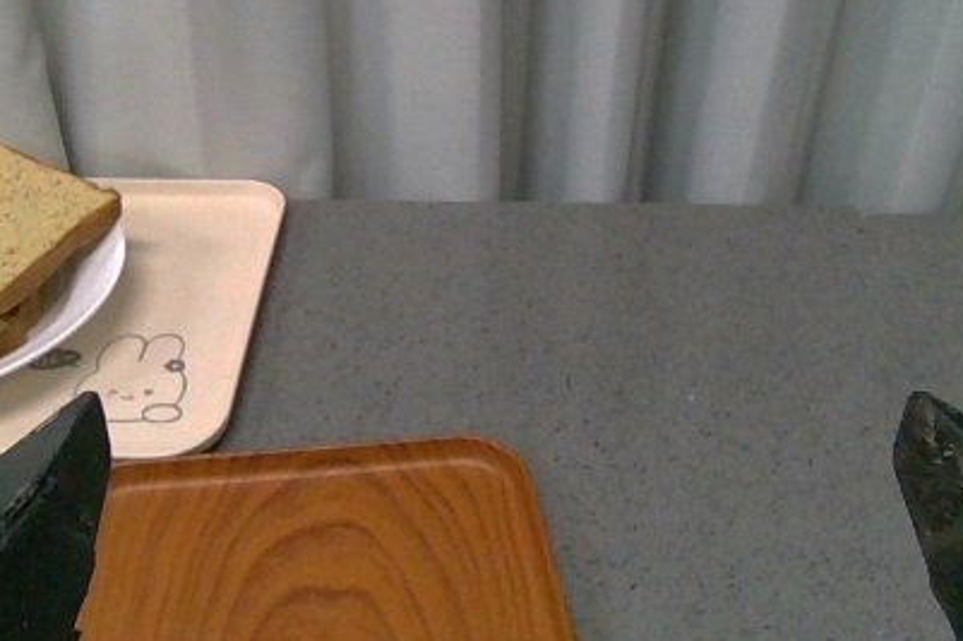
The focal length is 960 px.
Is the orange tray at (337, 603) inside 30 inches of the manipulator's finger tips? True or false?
True
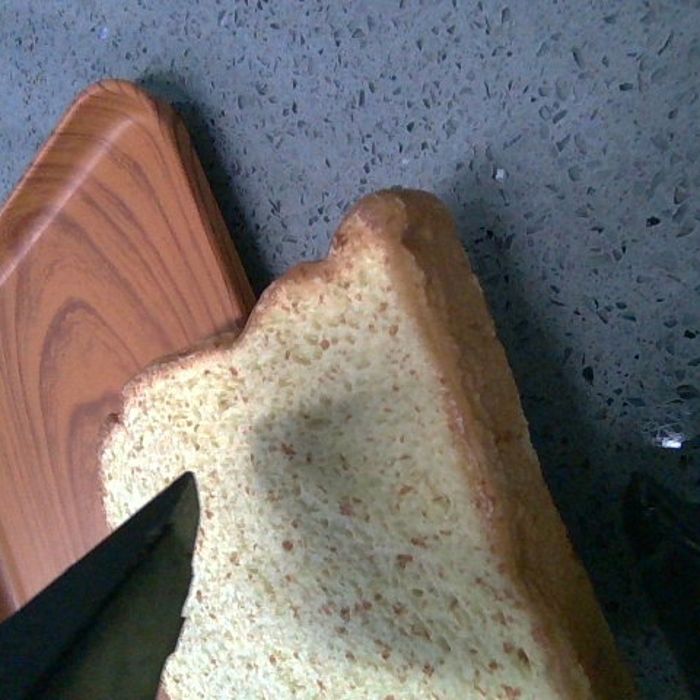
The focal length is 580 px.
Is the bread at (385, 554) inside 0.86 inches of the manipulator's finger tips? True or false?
True
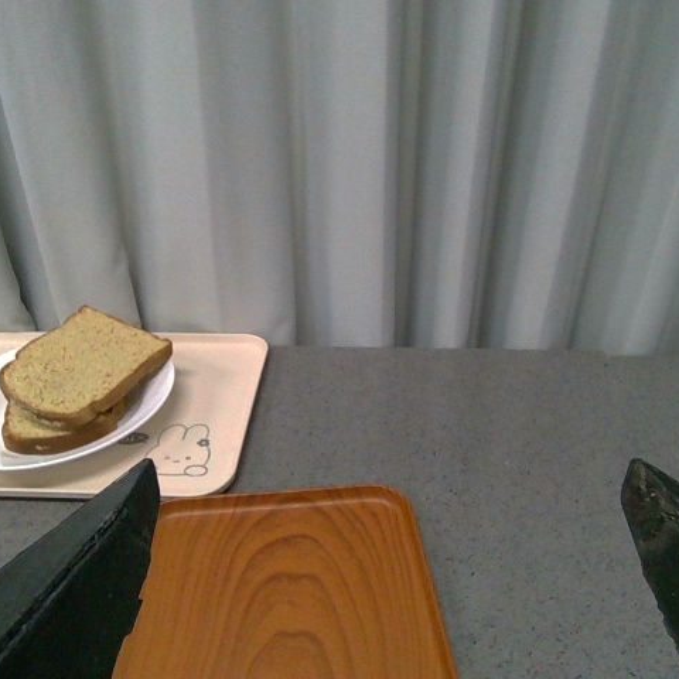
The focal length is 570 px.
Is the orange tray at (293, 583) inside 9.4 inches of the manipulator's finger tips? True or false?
False
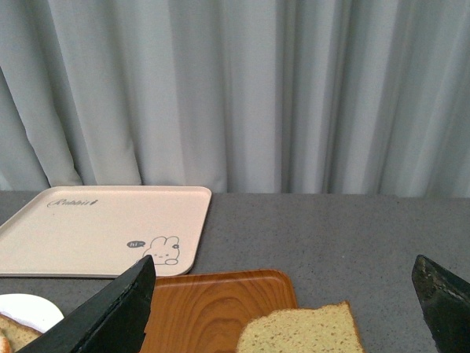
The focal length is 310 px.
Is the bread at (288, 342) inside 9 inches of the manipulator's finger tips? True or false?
False
